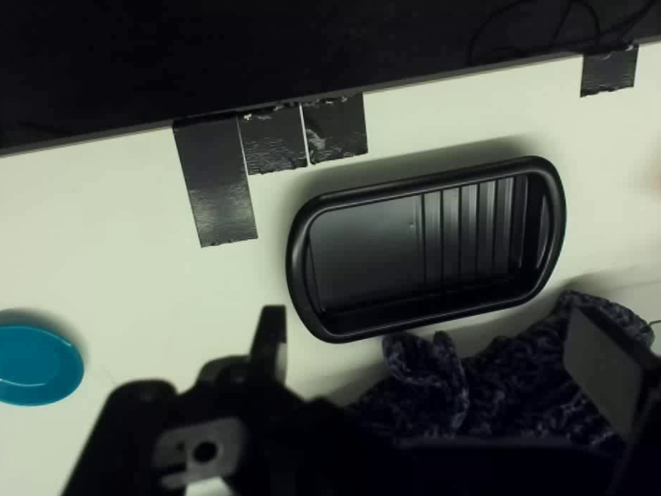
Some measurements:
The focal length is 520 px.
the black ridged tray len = 10.2 inches.
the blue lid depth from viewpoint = 18.5 inches.
